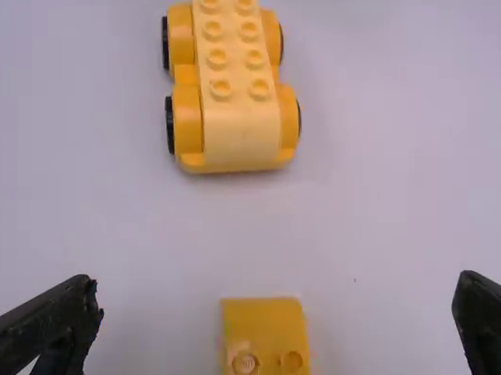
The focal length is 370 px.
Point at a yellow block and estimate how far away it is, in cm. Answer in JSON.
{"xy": [265, 333], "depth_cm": 13.2}
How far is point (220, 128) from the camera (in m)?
0.148
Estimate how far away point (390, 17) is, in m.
0.252
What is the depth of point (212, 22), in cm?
16.2
